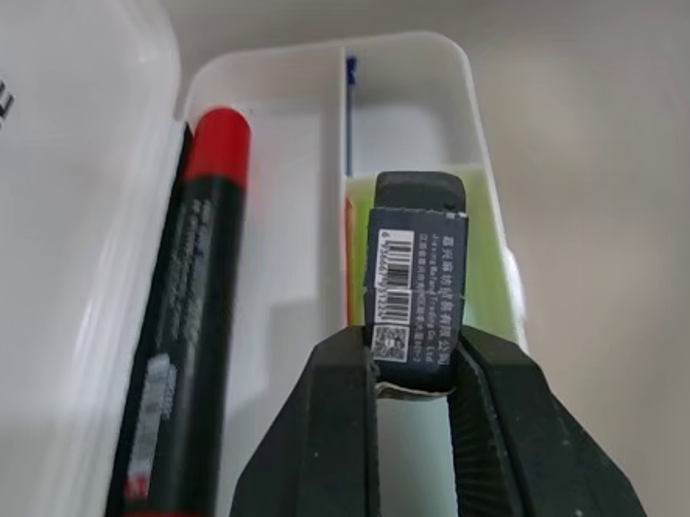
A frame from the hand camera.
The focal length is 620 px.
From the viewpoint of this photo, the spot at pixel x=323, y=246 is 156 mm away.
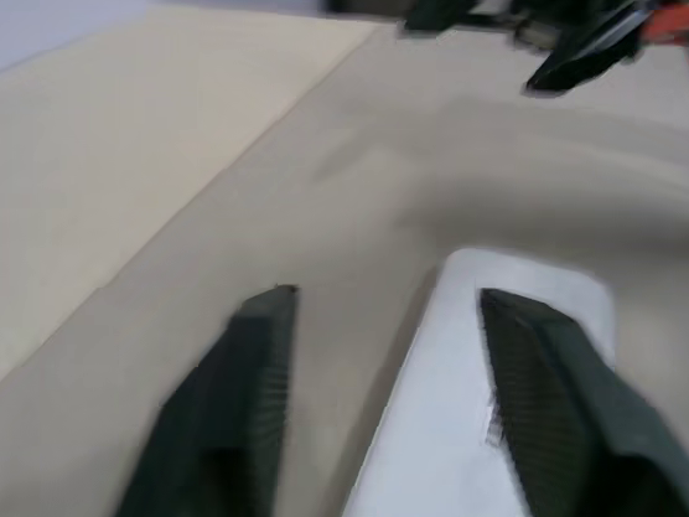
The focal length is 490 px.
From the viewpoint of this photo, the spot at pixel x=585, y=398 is 63 mm away.
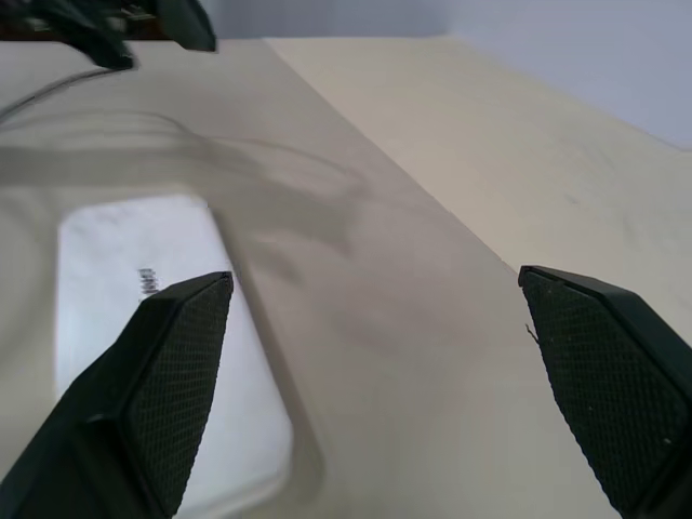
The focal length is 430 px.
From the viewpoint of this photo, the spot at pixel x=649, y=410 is 62 mm away.
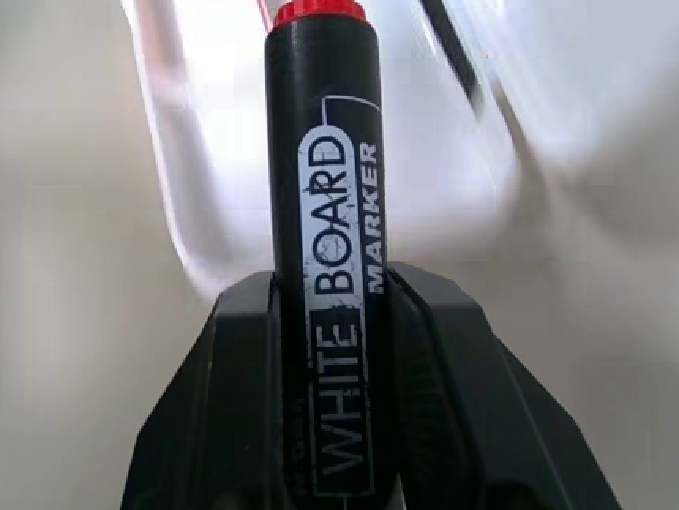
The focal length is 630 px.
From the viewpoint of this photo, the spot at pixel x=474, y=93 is 163 mm away.
